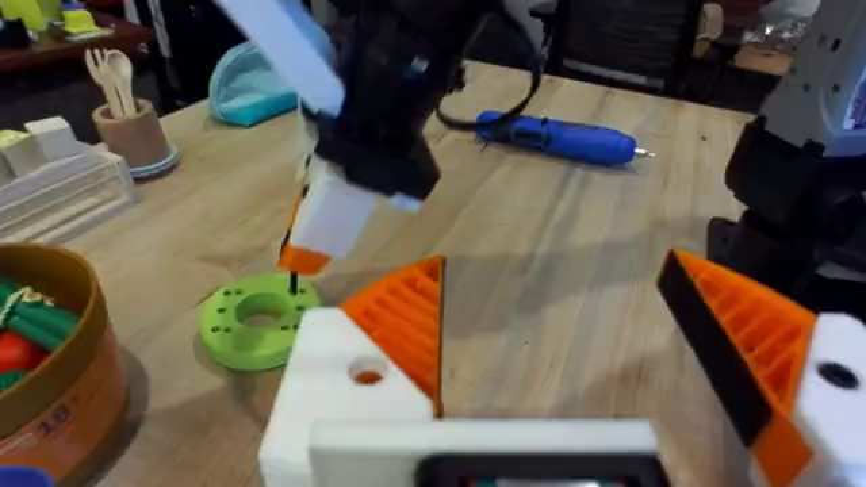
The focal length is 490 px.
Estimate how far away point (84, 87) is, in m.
2.62
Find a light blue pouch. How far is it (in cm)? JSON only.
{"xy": [251, 95], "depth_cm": 65.9}
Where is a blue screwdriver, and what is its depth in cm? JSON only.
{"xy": [593, 144], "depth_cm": 60.6}
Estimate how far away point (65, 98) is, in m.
2.53
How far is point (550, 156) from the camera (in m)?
0.65
